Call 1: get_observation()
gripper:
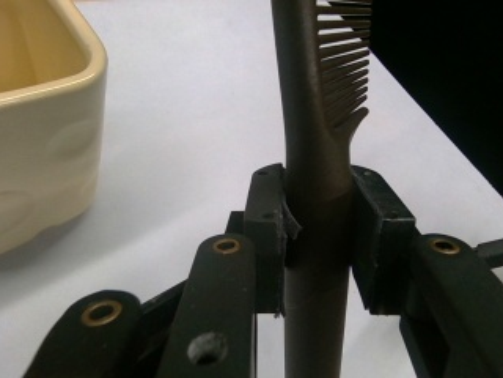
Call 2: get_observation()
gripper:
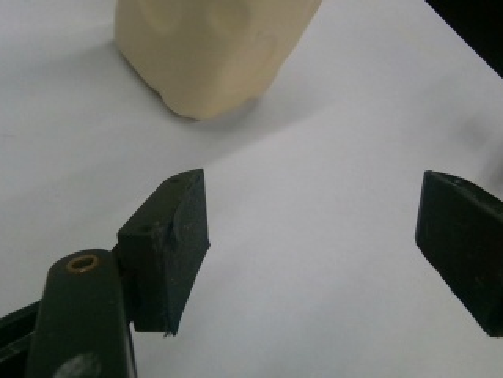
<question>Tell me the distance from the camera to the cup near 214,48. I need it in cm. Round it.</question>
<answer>16 centimetres</answer>
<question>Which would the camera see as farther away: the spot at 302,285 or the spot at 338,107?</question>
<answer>The spot at 338,107</answer>
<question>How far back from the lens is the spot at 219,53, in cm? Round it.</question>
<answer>16 centimetres</answer>
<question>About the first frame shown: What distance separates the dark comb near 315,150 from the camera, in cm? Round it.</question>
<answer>8 centimetres</answer>
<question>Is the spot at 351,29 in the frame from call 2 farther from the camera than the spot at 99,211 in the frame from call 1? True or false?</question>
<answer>True</answer>
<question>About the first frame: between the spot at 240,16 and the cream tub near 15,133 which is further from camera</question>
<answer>The spot at 240,16</answer>
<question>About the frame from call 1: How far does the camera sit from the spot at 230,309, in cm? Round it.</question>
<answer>6 centimetres</answer>
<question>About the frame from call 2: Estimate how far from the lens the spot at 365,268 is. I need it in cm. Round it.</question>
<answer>21 centimetres</answer>
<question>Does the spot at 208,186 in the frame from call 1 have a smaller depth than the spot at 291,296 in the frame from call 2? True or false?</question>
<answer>False</answer>
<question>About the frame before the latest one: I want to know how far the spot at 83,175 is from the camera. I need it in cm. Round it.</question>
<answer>17 centimetres</answer>
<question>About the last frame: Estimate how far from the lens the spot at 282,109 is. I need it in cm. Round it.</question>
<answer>25 centimetres</answer>
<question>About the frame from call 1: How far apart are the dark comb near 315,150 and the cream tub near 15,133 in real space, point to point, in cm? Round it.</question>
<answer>9 centimetres</answer>
